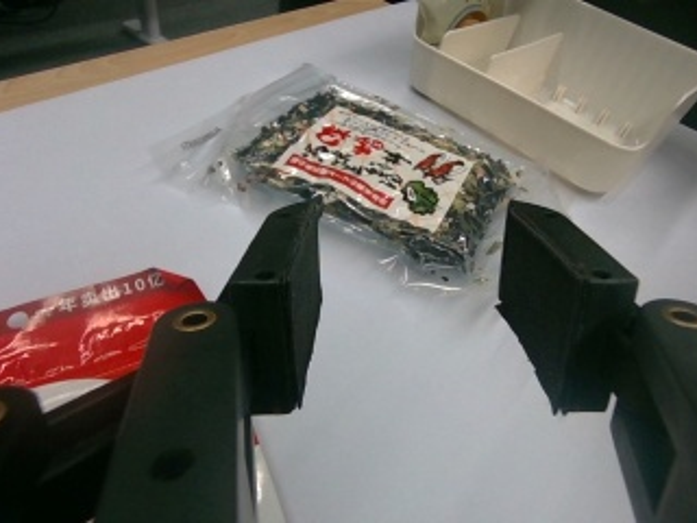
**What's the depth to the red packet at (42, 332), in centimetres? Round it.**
22 centimetres.

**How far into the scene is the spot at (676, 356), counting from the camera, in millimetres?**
59 millimetres.

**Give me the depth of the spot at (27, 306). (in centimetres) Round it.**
23 centimetres.

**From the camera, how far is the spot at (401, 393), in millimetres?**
237 millimetres.

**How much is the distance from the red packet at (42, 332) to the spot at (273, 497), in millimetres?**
127 millimetres.

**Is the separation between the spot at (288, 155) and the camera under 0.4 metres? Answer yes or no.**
Yes.

